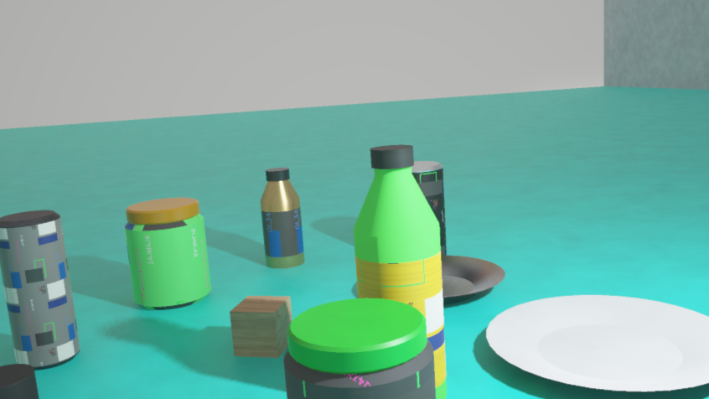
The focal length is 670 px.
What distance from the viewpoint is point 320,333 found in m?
0.375

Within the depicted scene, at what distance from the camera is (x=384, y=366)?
35.5 cm

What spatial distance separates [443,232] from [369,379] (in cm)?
48.3

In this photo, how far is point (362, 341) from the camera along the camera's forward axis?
359mm

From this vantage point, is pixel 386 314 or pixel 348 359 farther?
pixel 386 314

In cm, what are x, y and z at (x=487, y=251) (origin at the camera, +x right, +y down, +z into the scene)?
(17.1, 6.7, 86.4)

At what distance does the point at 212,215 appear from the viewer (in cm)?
122.5

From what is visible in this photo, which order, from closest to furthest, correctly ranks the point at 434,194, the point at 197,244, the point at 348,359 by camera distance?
the point at 348,359 → the point at 197,244 → the point at 434,194

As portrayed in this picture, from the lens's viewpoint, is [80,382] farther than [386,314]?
Yes

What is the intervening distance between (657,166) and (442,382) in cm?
111.8

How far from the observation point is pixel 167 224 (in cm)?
71.0

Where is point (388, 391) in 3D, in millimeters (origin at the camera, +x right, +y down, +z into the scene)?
(18, 101, 354)

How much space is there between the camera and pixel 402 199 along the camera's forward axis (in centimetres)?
45.5

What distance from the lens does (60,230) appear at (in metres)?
0.595

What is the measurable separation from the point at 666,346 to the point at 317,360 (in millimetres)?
330

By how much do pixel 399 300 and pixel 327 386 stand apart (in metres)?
0.115

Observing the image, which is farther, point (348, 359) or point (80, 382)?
point (80, 382)

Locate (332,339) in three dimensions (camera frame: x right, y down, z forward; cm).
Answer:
(-1.2, 7.6, 36.4)

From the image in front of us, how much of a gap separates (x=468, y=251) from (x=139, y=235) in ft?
1.339

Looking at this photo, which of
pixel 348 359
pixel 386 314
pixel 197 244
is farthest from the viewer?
pixel 197 244

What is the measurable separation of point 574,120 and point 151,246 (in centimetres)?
218.1

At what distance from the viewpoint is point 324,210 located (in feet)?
3.916

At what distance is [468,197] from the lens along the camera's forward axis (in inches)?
48.24
